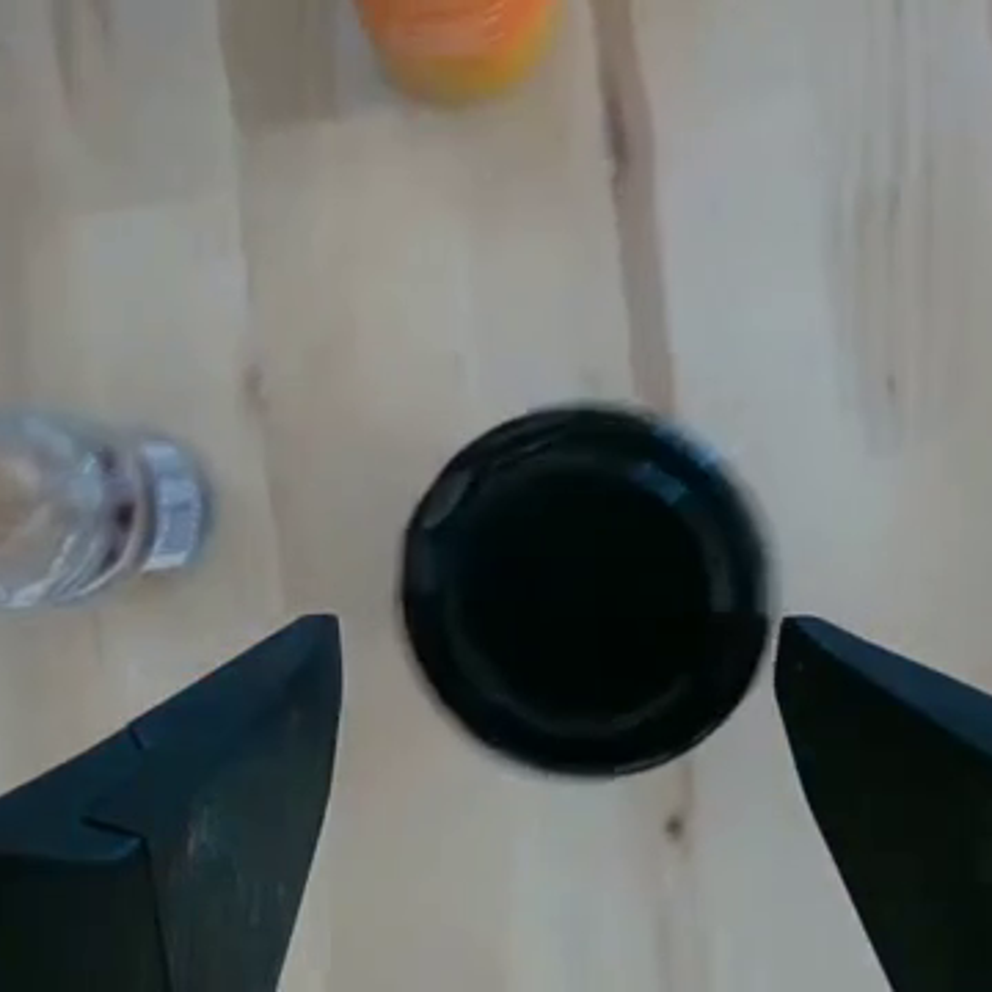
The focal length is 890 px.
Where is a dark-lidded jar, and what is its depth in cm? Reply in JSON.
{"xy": [585, 585], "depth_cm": 10.3}
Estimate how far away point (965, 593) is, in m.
0.197
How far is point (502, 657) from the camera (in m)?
0.105
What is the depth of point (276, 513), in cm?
21.5
